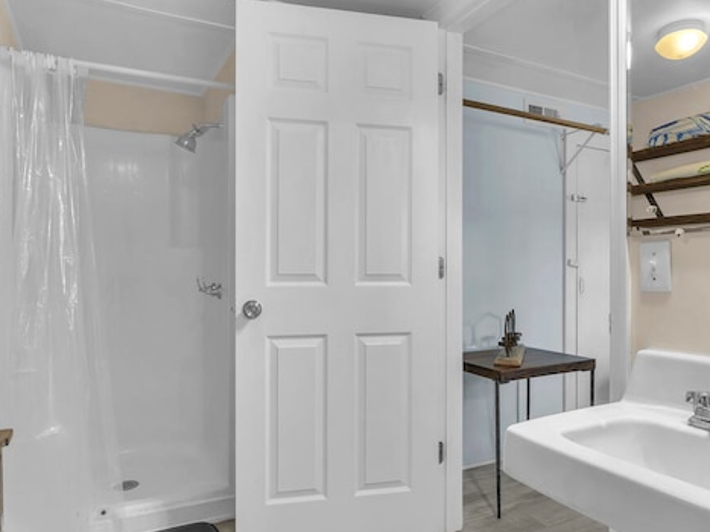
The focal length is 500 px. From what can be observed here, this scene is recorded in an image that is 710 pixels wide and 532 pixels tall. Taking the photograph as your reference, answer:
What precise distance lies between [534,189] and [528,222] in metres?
0.21

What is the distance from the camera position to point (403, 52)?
6.73 ft

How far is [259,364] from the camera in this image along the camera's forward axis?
1.89 m

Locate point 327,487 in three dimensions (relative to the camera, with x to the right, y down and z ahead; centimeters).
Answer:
(-11, 86, 192)

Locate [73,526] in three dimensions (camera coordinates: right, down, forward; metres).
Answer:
(-1.03, 0.95, 1.81)

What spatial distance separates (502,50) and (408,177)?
1011 mm

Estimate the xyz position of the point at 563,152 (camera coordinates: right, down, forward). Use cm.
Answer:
(129, -70, 312)

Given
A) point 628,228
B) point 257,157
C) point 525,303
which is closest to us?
point 628,228

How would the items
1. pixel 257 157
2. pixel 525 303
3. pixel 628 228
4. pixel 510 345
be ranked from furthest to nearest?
1. pixel 525 303
2. pixel 510 345
3. pixel 257 157
4. pixel 628 228

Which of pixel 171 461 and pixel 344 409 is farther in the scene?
pixel 171 461

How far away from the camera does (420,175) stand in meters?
2.05

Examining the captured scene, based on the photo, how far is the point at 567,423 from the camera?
3.58ft

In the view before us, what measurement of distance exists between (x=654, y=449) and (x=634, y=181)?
0.71m

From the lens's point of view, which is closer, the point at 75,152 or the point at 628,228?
the point at 628,228

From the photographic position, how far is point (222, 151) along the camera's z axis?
2.74m

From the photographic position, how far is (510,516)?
226cm

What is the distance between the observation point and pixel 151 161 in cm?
292

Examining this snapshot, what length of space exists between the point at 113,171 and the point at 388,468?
2183mm

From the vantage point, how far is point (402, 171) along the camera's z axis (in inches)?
79.8

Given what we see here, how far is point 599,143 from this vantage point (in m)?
3.17

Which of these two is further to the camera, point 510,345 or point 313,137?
point 510,345

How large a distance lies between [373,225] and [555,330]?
1.71 meters

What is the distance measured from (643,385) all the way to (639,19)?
98cm
